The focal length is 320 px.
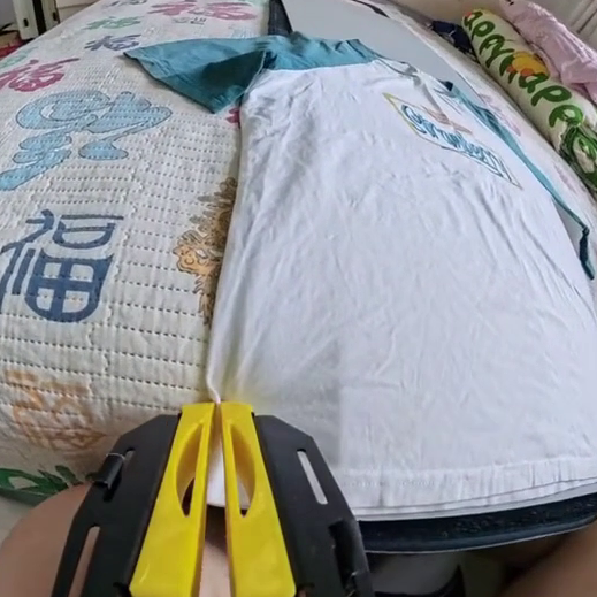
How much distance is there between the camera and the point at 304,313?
23.3cm

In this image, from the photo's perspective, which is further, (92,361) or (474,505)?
(474,505)

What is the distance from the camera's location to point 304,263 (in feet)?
0.836

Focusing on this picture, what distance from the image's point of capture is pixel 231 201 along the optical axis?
0.288m

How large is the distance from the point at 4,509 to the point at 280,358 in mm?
487

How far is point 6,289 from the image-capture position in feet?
0.568

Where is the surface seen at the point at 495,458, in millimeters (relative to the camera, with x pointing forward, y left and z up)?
(233, -176, -118)

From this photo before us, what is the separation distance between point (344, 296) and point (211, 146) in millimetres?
212

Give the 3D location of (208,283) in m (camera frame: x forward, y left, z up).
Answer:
(0.227, 0.062, 0.012)

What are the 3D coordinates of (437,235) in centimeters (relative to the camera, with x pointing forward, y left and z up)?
(32.5, -14.0, 6.9)

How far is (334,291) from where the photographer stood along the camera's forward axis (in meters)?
0.250

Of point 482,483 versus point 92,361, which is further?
point 482,483

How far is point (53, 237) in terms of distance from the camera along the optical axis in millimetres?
208

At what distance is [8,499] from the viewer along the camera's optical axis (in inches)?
10.97

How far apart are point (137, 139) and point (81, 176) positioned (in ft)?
0.248

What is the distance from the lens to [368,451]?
0.652ft

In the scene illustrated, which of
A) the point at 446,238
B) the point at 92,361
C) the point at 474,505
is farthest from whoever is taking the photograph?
the point at 446,238

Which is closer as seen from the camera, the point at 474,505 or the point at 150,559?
the point at 150,559

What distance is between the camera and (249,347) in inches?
8.20

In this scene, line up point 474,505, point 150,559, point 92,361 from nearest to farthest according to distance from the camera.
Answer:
point 150,559 → point 92,361 → point 474,505

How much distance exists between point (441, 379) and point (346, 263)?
116mm

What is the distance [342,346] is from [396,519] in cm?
12.7

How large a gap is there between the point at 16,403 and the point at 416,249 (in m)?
0.353
